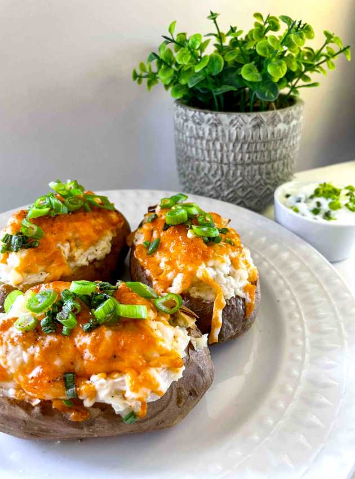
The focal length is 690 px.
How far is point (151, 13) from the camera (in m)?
0.57
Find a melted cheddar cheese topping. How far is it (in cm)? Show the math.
Location: (192, 261)
Endpoints: (134, 232), (254, 294)
Size in the image = √((254 - 134)² + (294 - 232)²) = 135 px
Physical size ≈ 8.7 cm
Depth = focal length · physical size / size in the image = 690 · 8.7 / 135 = 44.5 cm
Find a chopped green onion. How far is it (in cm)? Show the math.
Location: (142, 289)
Endpoints: (125, 282), (157, 297)
Size in the image = √((157 - 125)² + (297 - 282)²) = 35 px
Physical size ≈ 2.0 cm
Depth = focal length · physical size / size in the image = 690 · 2.0 / 35 = 39.4 cm
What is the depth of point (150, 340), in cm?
37.3
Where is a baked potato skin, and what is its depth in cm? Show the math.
Location: (206, 308)
Endpoints: (129, 270), (249, 326)
Size in the image = √((249 - 129)² + (326 - 270)²) = 132 px
Physical size ≈ 8.4 cm
Depth = focal length · physical size / size in the image = 690 · 8.4 / 132 = 43.9 cm
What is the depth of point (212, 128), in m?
0.54
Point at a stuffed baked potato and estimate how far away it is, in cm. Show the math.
Location: (197, 265)
Endpoints: (147, 212), (251, 324)
Size in the image = √((251 - 147)² + (324 - 212)²) = 153 px
Physical size ≈ 9.8 cm
Depth = focal length · physical size / size in the image = 690 · 9.8 / 153 = 44.2 cm
